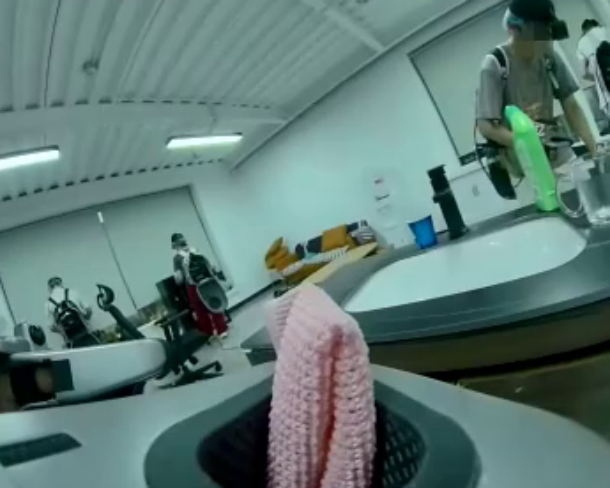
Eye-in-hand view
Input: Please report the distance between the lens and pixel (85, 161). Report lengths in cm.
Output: 297.2 centimetres
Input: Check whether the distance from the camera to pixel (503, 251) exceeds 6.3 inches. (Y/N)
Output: Y
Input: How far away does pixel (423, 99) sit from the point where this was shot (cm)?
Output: 315.5 centimetres
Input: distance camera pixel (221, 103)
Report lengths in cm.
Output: 327.4 centimetres
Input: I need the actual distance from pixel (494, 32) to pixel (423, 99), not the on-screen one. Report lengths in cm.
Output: 133.3 centimetres
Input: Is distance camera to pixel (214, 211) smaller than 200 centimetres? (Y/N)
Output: N
